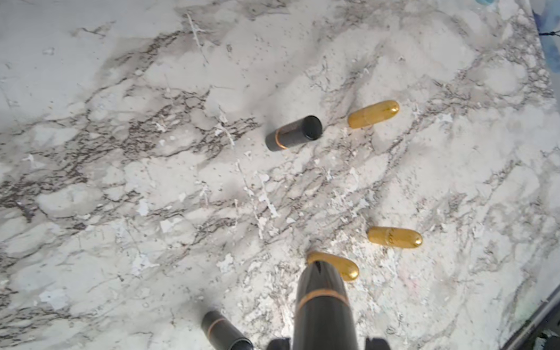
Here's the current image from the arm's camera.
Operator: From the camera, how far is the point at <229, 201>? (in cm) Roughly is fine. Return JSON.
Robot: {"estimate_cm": 34}
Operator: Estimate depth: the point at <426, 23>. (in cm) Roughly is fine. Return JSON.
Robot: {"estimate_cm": 45}
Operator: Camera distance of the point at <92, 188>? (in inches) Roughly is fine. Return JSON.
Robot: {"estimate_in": 12}
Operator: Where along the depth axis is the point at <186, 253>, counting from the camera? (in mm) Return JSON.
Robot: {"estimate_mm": 323}
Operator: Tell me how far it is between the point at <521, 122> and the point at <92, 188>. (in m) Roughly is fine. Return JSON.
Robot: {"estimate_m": 0.59}
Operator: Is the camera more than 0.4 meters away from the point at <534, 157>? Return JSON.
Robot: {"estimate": true}
